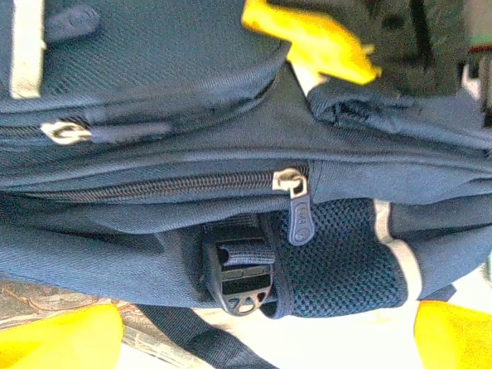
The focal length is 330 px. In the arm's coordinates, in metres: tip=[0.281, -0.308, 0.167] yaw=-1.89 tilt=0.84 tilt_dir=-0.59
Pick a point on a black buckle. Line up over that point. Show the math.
Black buckle: at (239, 280)
Spot straight below the gripper: (207, 320)
Offset right in the image ~ 0.003 m
Offset up in the image ~ 0.018 m
Image right, in the arm's axes = (cos(yaw), sin(yaw)) = (cos(-1.89), sin(-1.89)) = (-0.314, -0.949)
Image up, in the arm's axes = (-sin(yaw), cos(yaw)) = (0.949, -0.314)
Move = offset right * image right + offset up * image up = 0.003 * (-0.314, -0.949) + 0.018 * (0.949, -0.314) = (0.016, -0.008) m
Target = tip + move = (0.281, -0.308) + (0.016, -0.008) = (0.297, -0.316) m
Distance to move = sqrt(0.016**2 + (-0.008)**2) = 0.018 m
Lined up before moving (within 0.02 m)? 0.018 < 0.02, so yes
